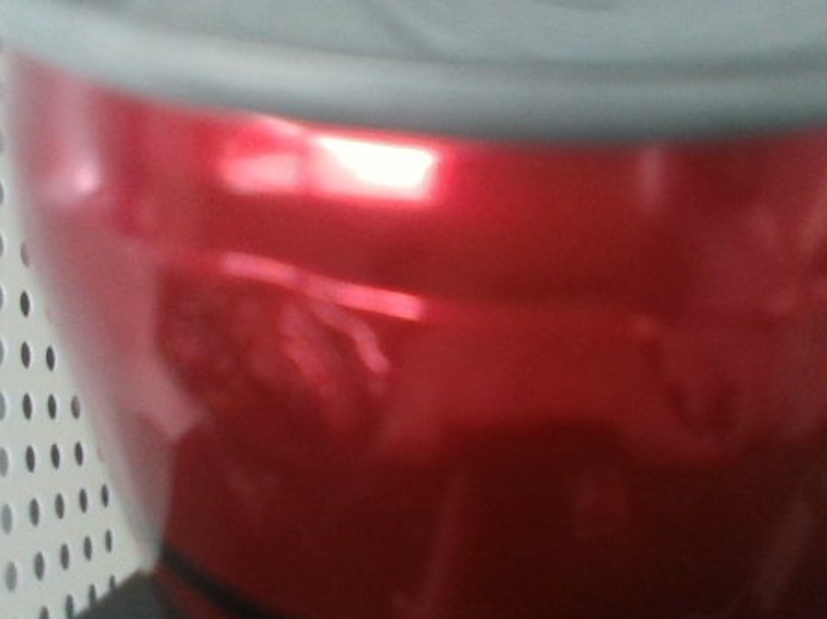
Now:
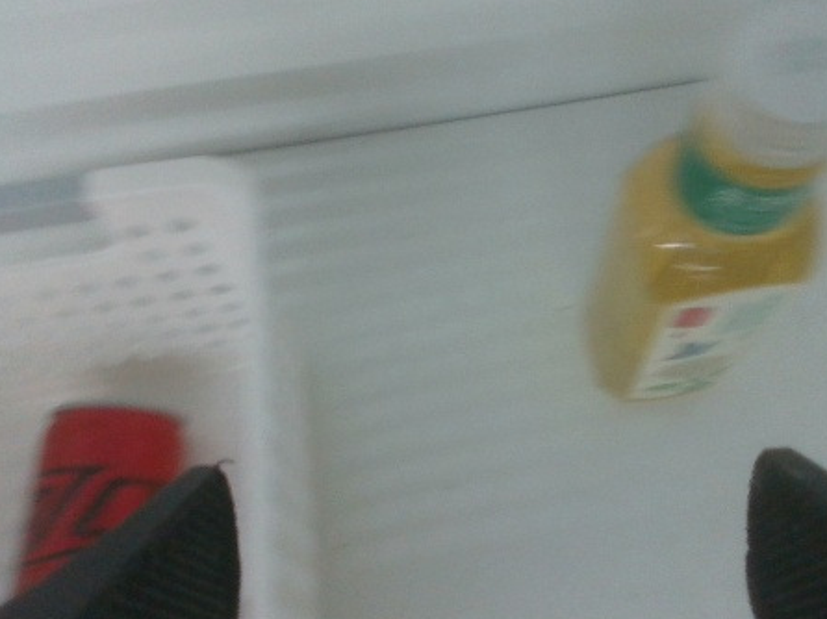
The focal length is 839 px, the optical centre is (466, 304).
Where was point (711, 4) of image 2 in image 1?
out of view
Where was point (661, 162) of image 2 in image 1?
out of view
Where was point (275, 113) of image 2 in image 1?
out of view
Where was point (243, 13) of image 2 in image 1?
out of view
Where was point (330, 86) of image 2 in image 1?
out of view
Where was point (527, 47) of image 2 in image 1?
out of view
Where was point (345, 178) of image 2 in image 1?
out of view
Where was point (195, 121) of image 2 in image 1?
out of view
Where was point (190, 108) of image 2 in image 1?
out of view
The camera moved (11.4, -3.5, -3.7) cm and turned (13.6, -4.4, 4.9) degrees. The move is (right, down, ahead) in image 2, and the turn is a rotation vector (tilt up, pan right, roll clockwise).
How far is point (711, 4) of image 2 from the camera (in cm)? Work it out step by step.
Match in image 1: out of view, so can't triangulate
Depth by eye ≈ 41.1 cm
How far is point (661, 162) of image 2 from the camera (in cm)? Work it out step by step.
Match in image 1: out of view, so can't triangulate
Depth by eye ≈ 27.3 cm
